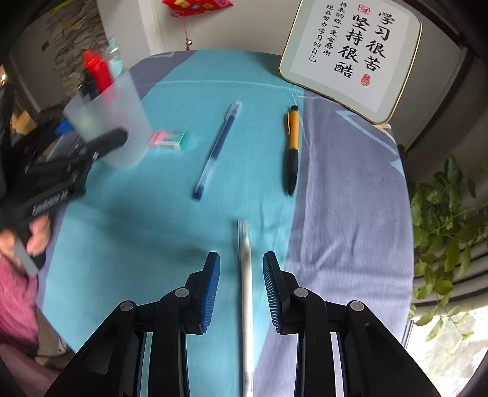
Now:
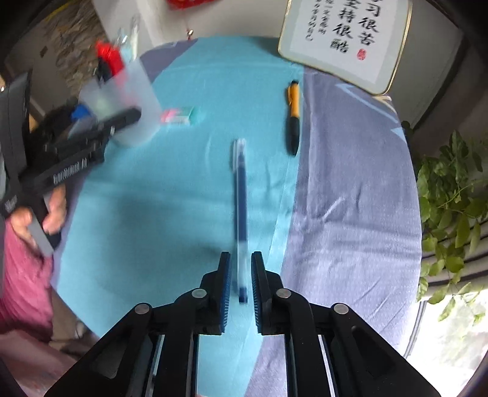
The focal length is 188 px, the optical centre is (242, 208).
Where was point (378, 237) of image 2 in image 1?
[370, 281]
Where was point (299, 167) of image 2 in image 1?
[296, 207]
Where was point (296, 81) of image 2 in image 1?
[296, 107]
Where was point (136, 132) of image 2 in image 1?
[123, 154]
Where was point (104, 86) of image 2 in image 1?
[90, 103]
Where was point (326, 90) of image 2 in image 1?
[326, 118]
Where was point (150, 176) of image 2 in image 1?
[137, 207]
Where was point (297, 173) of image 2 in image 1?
[293, 215]
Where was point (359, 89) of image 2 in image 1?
[360, 117]
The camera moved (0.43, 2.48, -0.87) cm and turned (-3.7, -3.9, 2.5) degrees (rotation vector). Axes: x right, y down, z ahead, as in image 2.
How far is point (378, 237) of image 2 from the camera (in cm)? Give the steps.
Same point in image 1: (370, 281)
Lens distortion: too large to triangulate
Depth ~ 13.4 cm
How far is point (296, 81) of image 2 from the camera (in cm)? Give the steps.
Same point in image 1: (296, 107)
Lens distortion: too large to triangulate
Depth ~ 20.4 cm
